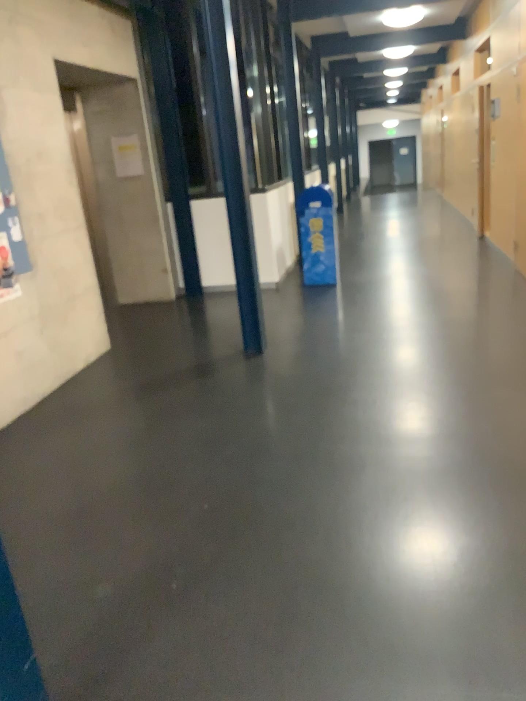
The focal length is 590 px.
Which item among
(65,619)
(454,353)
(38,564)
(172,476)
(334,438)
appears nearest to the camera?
(65,619)

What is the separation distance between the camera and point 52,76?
4.38 metres

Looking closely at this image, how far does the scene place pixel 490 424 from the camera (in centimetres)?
303

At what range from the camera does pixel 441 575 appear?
6.66ft

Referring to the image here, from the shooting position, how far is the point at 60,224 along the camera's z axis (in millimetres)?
4398

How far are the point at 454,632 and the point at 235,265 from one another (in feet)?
10.0

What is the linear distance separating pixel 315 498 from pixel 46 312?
100 inches

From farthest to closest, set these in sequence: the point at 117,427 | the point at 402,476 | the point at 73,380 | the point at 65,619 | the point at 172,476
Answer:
the point at 73,380
the point at 117,427
the point at 172,476
the point at 402,476
the point at 65,619

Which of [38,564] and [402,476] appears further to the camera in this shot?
[402,476]

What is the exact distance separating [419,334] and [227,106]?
2164 millimetres

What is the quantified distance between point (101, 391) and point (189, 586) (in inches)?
87.9

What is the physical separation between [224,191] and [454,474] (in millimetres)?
2609

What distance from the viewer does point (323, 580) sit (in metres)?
2.07

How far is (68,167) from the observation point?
15.3 ft

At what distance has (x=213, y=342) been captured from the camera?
16.0 ft

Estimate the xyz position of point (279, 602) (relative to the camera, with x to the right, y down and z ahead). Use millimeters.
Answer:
(60, 875, 1991)

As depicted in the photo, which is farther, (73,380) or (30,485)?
(73,380)

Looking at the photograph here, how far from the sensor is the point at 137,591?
212 cm

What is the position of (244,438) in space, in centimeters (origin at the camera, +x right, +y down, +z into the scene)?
(-10, 52, 322)

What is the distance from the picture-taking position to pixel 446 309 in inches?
195

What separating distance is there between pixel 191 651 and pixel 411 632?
0.68 metres

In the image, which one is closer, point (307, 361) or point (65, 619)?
point (65, 619)

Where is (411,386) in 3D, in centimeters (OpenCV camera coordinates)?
(91, 27, 362)
